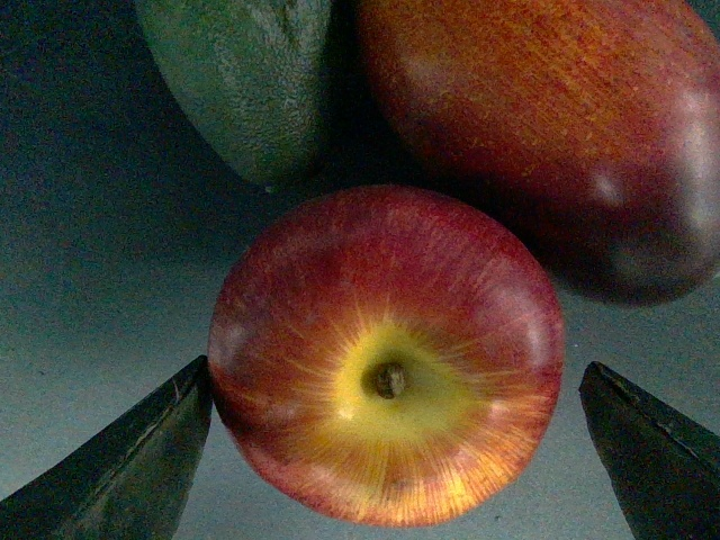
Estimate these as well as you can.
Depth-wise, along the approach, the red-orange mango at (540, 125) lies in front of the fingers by 0.016 meters.
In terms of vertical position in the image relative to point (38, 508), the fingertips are further up.
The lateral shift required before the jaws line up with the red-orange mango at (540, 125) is 0.028 meters to the right.
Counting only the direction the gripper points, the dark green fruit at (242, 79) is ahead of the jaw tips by 0.030 meters.
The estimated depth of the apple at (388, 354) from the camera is 0.084 meters.
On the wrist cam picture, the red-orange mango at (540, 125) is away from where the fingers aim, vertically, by 0.051 meters up.
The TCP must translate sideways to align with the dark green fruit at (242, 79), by 0.034 meters to the left.
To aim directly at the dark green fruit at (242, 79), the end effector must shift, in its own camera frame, up.
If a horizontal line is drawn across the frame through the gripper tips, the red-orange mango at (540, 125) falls above it.
